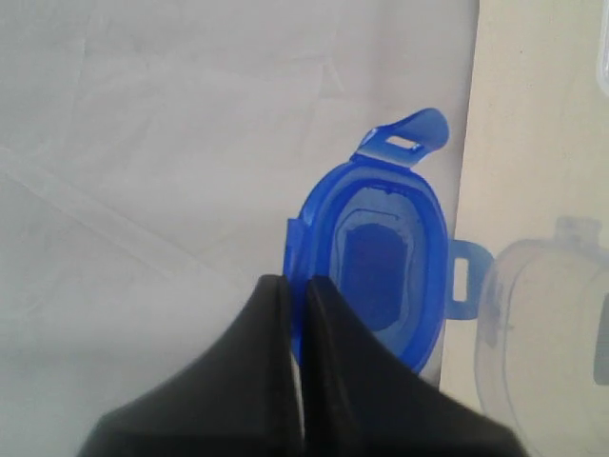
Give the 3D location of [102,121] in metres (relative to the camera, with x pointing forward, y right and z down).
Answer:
(0.508, -0.216, -0.093)

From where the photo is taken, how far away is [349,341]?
0.087m

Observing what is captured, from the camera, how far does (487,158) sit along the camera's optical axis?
0.505 metres

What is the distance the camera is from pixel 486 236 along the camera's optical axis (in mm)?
497

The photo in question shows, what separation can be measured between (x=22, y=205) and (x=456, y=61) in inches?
19.89

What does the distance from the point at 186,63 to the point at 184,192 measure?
142 mm

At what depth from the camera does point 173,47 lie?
1.681ft

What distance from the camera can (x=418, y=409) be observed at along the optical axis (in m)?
0.063

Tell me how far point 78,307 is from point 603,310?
488 mm

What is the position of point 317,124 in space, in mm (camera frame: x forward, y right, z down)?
(534, 17, -95)

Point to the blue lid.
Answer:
[381,258]

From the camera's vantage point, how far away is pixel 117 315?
1.687ft

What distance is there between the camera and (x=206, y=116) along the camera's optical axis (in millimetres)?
521

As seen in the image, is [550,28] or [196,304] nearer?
[550,28]

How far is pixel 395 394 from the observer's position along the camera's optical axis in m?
0.067

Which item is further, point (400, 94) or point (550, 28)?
point (400, 94)

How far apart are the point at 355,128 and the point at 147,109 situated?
232mm
